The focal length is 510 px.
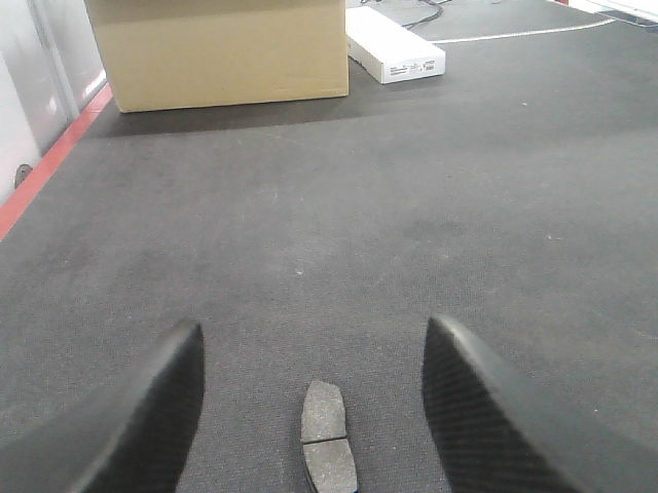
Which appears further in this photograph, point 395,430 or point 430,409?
point 395,430

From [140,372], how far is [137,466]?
1.8 centimetres

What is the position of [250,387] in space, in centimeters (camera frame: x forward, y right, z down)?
(41.4, -5.3, 13.4)

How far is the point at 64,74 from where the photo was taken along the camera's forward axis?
1029mm

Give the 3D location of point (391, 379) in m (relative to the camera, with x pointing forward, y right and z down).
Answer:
(0.410, 0.060, 0.126)

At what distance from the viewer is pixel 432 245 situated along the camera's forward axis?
558 millimetres

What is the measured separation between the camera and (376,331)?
0.46m

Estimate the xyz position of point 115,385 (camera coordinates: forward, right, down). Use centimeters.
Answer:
(8.6, -3.4, 2.7)

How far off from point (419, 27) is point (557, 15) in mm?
372

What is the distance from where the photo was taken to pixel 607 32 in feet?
4.04

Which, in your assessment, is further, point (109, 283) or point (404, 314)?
point (109, 283)

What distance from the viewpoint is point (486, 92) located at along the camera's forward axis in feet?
3.13

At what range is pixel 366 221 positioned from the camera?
61.0 cm

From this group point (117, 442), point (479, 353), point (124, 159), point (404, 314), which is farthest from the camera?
point (124, 159)

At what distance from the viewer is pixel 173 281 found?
1.766 ft

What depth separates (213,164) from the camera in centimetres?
78.0

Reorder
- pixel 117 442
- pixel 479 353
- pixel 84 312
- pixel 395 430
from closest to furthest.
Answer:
pixel 117 442
pixel 479 353
pixel 395 430
pixel 84 312

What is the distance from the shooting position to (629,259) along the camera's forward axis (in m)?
0.51

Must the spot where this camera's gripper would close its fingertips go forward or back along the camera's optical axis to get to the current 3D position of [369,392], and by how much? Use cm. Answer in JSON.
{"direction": "forward", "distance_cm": 28.0}

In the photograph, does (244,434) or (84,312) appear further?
(84,312)

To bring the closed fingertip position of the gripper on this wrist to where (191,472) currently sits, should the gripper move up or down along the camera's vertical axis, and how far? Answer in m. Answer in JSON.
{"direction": "down", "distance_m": 0.144}

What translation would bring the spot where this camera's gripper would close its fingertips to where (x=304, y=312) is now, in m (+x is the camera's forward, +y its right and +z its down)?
(0.362, -0.011, 0.055)

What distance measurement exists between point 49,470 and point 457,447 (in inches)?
2.84

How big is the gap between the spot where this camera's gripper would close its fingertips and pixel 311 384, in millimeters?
294

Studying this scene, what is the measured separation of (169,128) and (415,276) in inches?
23.12

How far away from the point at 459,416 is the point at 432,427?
0.02m

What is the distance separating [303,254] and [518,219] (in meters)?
0.25
